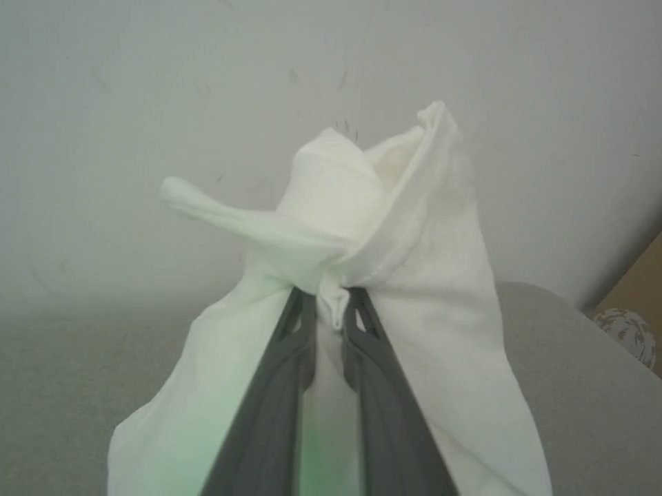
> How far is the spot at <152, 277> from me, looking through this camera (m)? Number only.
0.490
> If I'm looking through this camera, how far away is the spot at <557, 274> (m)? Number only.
0.758
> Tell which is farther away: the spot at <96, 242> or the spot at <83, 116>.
spot at <96, 242>
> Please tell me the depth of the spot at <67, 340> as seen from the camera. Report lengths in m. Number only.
0.351
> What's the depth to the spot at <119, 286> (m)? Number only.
0.486
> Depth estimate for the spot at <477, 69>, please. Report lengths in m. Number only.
0.408
